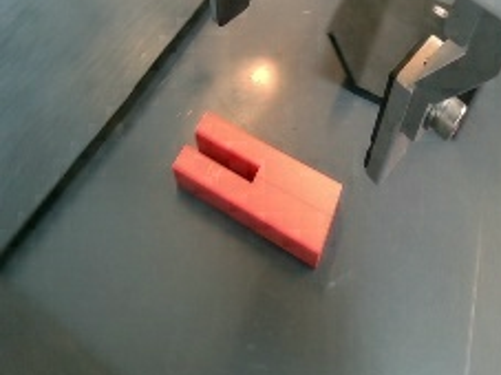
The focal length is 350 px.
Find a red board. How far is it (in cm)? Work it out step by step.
Pixel: (272, 193)
Edge pixels: (198, 147), (330, 228)
Apparent size = √((330 - 198)² + (228 - 147)²) = 155 px
Actual size ≈ 9.9 cm
Depth = focal length × actual size / apparent size = 350 × 9.9 / 155 = 22.4 cm
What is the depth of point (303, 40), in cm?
30.2
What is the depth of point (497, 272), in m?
0.205
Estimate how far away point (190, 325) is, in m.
0.187
